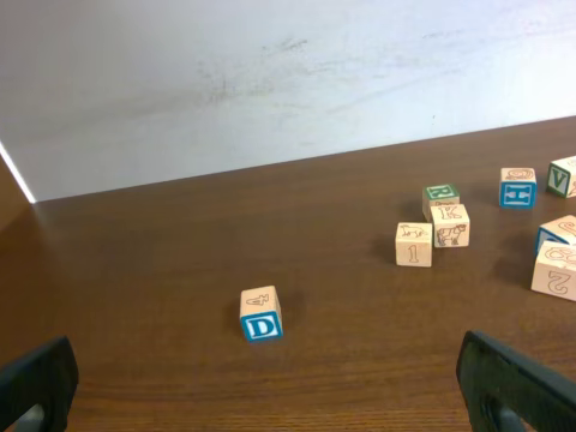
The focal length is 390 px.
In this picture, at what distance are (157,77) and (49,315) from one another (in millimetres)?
360

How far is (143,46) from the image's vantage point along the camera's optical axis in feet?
1.803

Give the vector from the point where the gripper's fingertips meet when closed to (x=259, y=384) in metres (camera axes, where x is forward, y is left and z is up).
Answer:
(0.190, 0.016, -0.090)

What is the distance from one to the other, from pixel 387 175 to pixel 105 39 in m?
0.444

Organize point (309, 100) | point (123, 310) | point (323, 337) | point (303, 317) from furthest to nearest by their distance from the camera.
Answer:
point (309, 100)
point (123, 310)
point (303, 317)
point (323, 337)

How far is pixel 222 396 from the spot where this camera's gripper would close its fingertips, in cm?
21.5

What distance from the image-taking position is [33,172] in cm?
66.5

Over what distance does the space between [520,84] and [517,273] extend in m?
0.346

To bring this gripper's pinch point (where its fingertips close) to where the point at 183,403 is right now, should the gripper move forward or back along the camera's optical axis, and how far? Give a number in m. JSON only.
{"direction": "forward", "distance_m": 0.186}

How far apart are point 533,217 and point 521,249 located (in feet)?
0.179

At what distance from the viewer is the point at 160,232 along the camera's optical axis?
510mm

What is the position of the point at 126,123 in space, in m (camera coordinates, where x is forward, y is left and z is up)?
(0.610, 0.258, 0.148)

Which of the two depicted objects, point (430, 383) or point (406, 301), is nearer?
point (430, 383)

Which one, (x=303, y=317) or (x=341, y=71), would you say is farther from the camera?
(x=341, y=71)

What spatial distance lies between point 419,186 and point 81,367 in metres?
0.409

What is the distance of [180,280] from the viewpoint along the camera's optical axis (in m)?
0.412

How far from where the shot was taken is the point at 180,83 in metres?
0.573

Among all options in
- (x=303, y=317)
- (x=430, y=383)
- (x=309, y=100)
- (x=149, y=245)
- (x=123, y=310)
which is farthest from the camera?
(x=309, y=100)

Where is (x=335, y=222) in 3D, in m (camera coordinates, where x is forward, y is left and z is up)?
(0.449, -0.053, -0.008)

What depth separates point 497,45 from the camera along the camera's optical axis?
0.529m

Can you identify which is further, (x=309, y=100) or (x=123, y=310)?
(x=309, y=100)

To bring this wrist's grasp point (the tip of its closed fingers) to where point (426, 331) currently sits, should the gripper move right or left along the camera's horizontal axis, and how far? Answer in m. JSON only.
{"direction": "right", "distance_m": 0.109}

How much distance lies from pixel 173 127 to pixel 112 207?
0.530ft

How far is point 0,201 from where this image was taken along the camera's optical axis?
2.061ft

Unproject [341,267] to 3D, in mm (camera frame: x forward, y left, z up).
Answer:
(382, -51, -50)

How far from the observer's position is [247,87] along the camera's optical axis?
0.572 metres

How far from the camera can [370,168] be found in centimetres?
54.9
